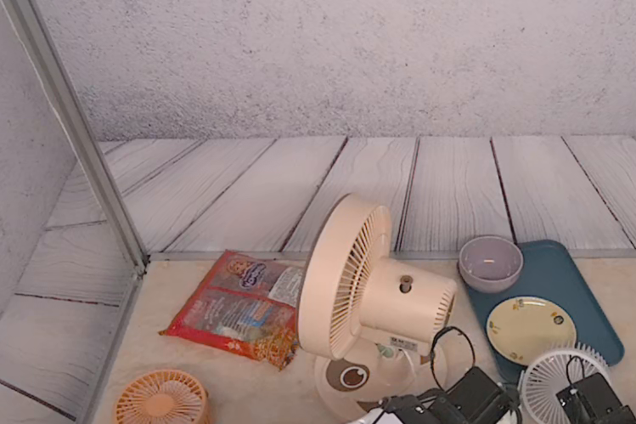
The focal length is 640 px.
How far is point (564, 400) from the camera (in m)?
0.776
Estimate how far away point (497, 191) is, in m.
1.163
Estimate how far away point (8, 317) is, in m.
0.873
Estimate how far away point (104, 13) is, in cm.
91.7
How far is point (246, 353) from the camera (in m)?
1.074
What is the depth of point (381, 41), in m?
0.960
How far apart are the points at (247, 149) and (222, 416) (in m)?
0.450
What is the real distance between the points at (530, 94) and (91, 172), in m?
0.742
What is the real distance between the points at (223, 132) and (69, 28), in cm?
26.0
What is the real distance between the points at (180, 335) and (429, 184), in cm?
50.6
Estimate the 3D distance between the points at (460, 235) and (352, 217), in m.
0.438
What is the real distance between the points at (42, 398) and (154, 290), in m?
0.326
